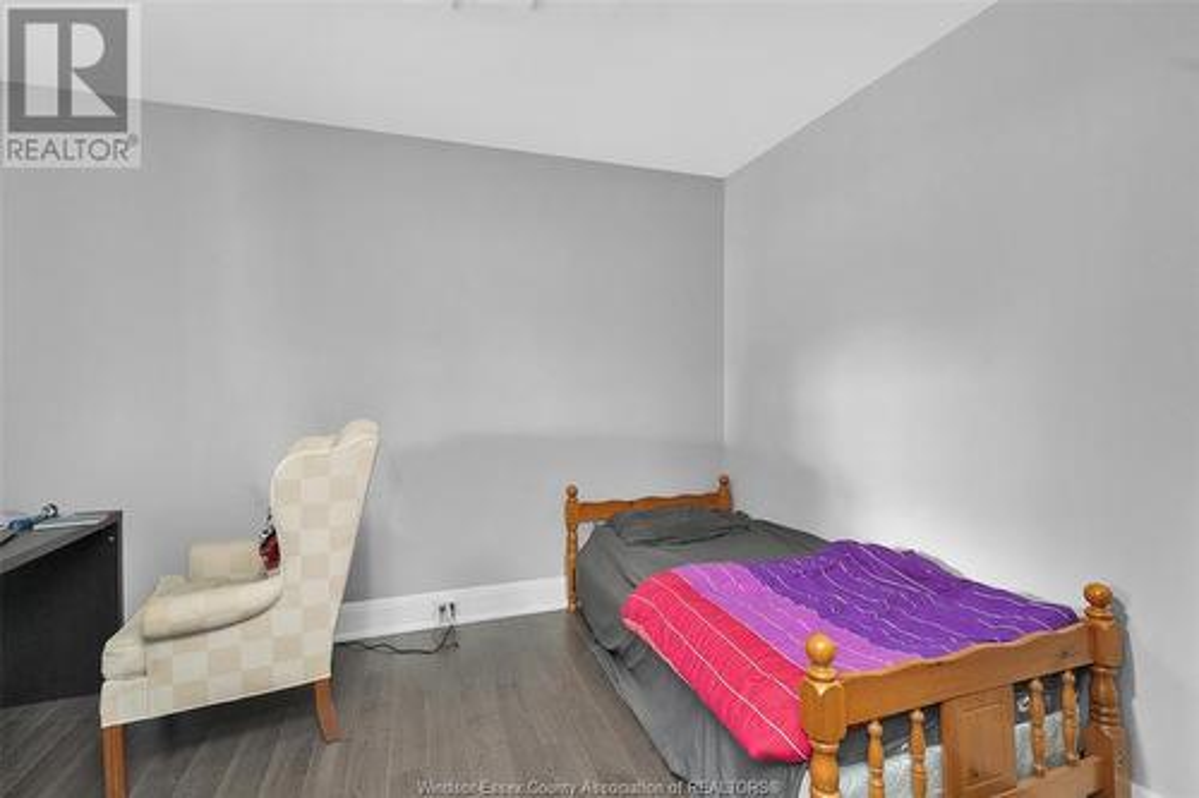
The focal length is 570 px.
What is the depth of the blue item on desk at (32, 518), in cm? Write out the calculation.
Edges: (5, 528), (58, 507)
Real size ≈ 21.2 cm
Size in pixels = sqrt((58 - 5)^2 + (528 - 507)^2) = 57 px
Depth = focal length * real size / size in pixels = 570 * 21.2 / 57 = 212.0 cm
